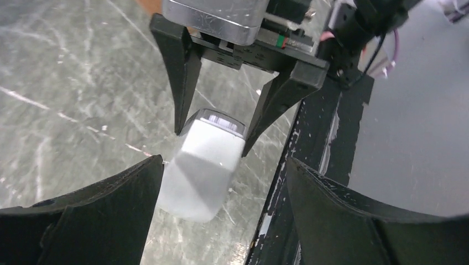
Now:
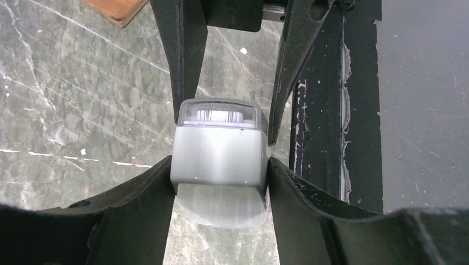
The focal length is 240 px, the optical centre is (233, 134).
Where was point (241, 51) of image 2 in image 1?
[257, 91]
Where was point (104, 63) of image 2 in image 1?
[146, 64]
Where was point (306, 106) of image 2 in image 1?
[295, 150]
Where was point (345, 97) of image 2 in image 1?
[327, 153]
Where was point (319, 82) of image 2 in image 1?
[310, 135]
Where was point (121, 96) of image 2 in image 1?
[151, 94]
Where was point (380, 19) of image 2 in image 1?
[367, 103]
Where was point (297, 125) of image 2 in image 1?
[283, 163]
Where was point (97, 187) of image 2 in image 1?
[105, 161]
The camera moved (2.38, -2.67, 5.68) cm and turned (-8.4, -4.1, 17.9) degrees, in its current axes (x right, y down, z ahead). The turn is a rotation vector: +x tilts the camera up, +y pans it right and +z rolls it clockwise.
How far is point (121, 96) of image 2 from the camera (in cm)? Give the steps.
Match in image 1: (151, 94)
Lens distortion: small
With the camera's turn undone = (151, 94) rotated by (8.4, 4.1, -17.9) degrees = (154, 84)
Shift in x = 154 − 121 = 33 px
Pixels from centre = 154 − 233 = -79 px
Depth = (focal length × move right − pixels from centre × move ahead) / shift = (240 × 2.38 − (-79) × 5.68) / 33 = (571.2 − (-448.72)) / 33 = 1019.92 / 33 = 30.9 cm
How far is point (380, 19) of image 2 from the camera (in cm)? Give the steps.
Match in image 1: (367, 103)
Lens distortion: small
With the camera's turn undone = (367, 103) rotated by (8.4, 4.1, -17.9) degrees = (373, 18)
Shift in x = 373 − 380 = -7 px, too small to triangulate
Depth ≈ 35.7 cm
